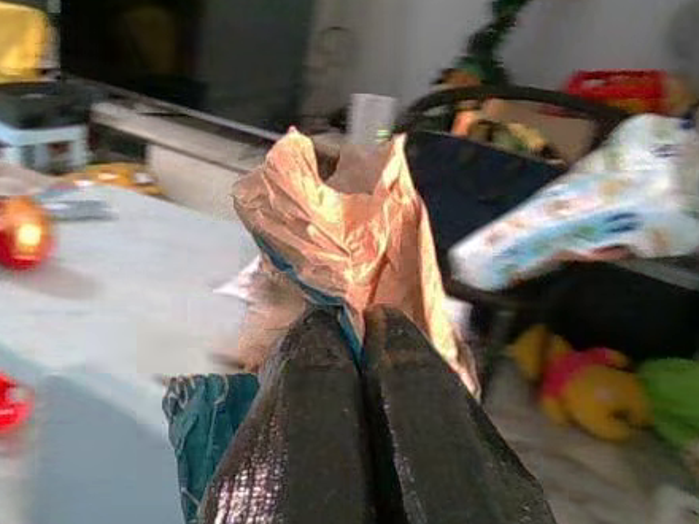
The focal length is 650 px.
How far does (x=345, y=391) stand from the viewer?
7.0 cm

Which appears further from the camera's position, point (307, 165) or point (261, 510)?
point (307, 165)

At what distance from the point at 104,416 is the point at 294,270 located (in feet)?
1.15

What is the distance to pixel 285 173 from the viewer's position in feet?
0.40

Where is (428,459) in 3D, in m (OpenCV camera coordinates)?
(0.007, 0.019, 0.062)

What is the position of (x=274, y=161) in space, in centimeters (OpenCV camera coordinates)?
(-1.5, -2.0, 12.6)

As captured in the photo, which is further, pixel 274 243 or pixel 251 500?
pixel 274 243

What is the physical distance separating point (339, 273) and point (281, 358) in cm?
3.3

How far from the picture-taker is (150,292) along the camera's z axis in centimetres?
85.7

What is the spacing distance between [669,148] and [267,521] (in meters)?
1.17

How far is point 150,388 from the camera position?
0.41 meters

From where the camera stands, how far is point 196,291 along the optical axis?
87.6cm

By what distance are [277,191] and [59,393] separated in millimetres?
369

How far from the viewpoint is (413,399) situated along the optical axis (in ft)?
0.23

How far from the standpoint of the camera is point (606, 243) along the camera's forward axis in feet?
3.58

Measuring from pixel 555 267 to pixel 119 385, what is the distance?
93.6 centimetres

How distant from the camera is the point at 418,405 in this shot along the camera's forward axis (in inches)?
2.69

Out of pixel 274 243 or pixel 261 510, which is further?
pixel 274 243

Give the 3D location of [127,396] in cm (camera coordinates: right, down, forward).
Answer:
(-14.3, 8.7, 40.1)

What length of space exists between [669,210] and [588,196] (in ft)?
0.40

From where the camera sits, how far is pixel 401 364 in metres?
0.07
